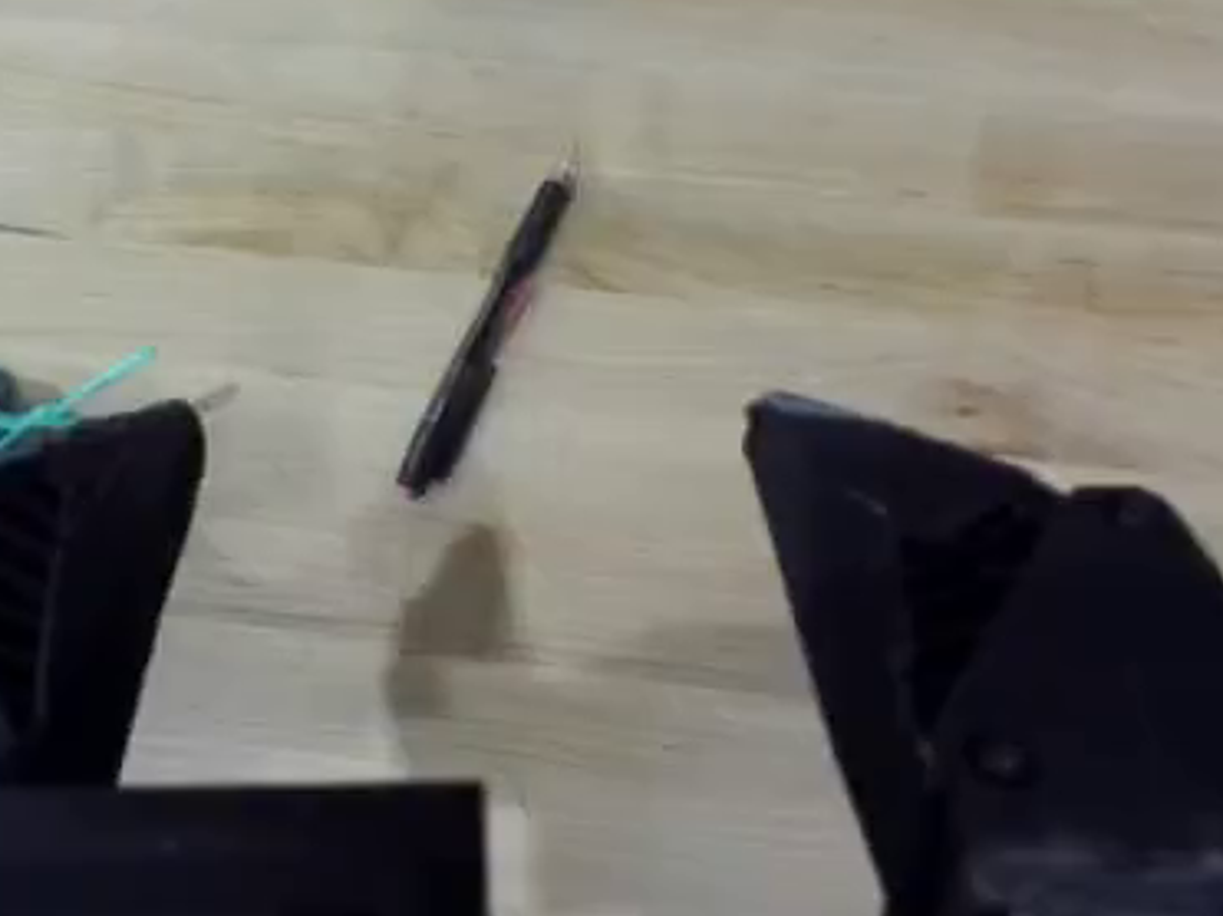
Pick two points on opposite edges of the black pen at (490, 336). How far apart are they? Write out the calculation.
True span ≈ 14.3 cm
Opposite edges: (412, 496), (576, 162)
Apparent span = √((576 - 412)² + (496 - 162)²) = 372 px
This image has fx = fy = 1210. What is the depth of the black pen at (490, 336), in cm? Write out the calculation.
Depth = focal length × true span / apparent span = 1210 × 14.3 / 372 = 46.5 cm
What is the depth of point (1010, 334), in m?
0.435
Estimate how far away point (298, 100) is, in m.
0.478
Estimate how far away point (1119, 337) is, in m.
0.433
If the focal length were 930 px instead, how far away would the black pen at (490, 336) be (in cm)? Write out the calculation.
Depth = focal length × true span / apparent span = 930 × 14.3 / 372 = 35.8 cm
